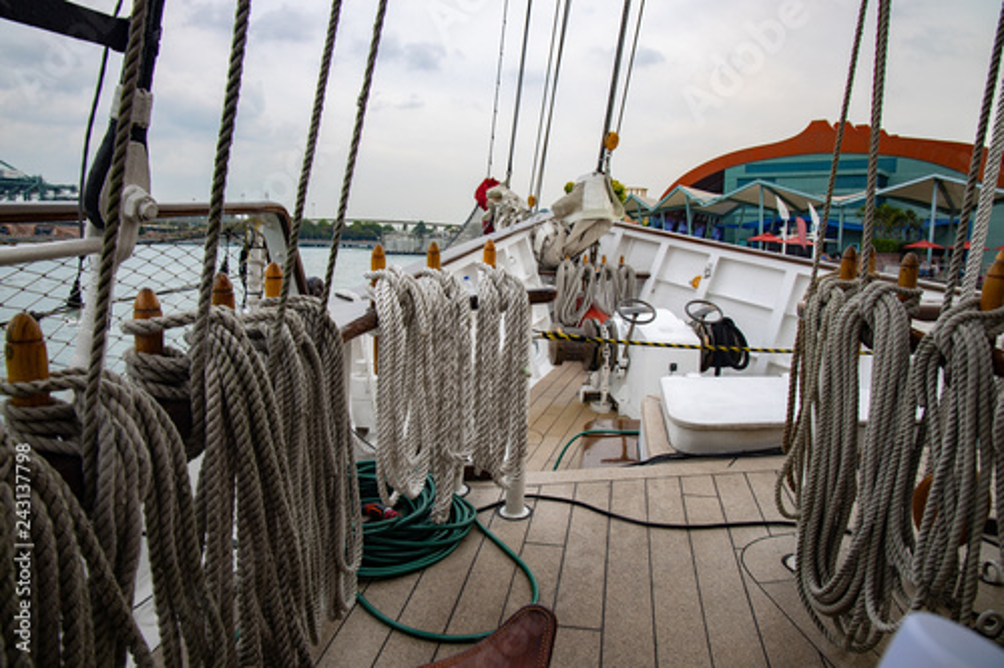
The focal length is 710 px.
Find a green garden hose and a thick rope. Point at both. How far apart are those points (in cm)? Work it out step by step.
Green garden hose: pixel (418, 544), depth ≈ 264.5 cm
Thick rope: pixel (850, 482), depth ≈ 210.1 cm
Gap across the image ≈ 138.7 cm
Depth gap = 264.5 - 210.1 = 54.4 cm
Distance = sqrt(gap across the image^2 + depth gap^2) = sqrt(138.7^2 + 54.4^2) = 149.0 cm
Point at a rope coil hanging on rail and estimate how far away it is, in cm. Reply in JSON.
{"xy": [450, 382], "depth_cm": 254.3}
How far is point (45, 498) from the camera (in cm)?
115.2
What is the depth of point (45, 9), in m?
1.552
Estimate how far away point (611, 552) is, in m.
2.730
